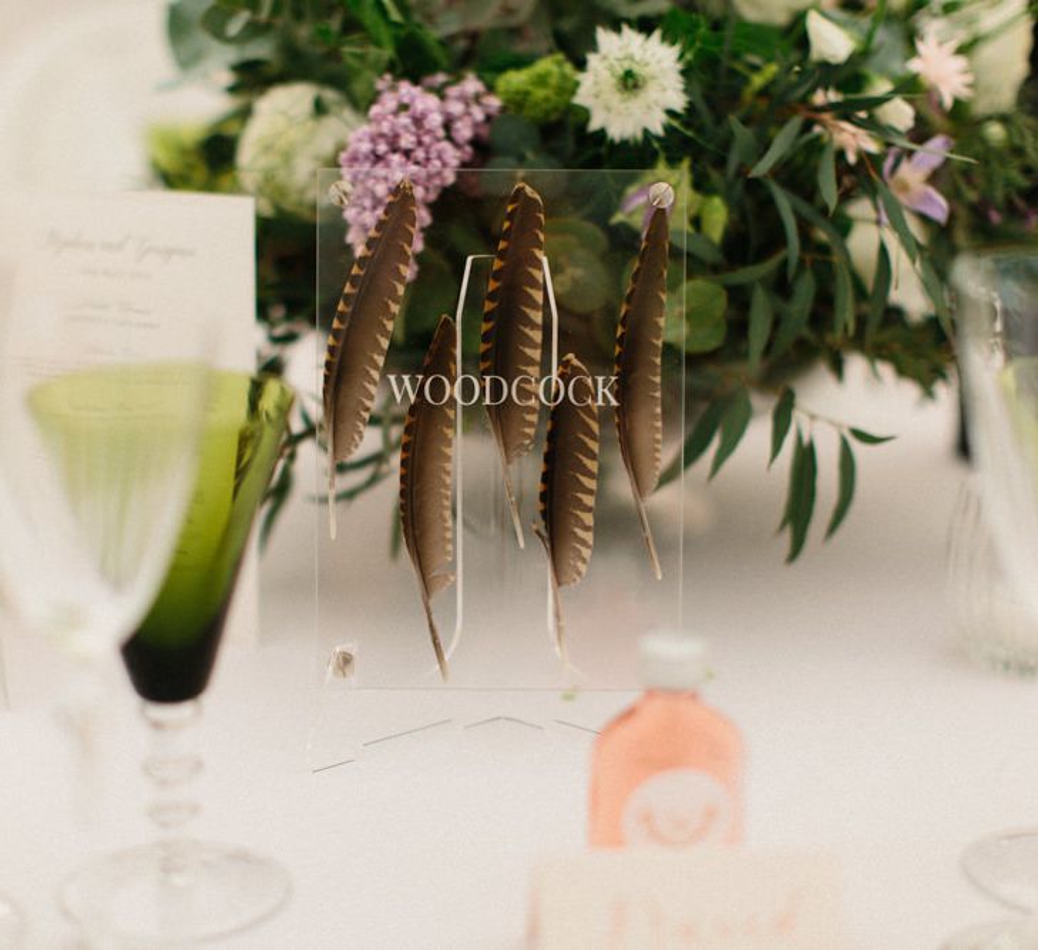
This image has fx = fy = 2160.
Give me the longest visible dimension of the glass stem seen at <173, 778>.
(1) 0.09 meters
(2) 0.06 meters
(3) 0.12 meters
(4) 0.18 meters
2
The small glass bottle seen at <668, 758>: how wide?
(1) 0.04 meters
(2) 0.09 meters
1
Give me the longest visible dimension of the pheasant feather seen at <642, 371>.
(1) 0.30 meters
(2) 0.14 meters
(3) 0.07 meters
2
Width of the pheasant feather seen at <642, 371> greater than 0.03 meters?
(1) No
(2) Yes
1
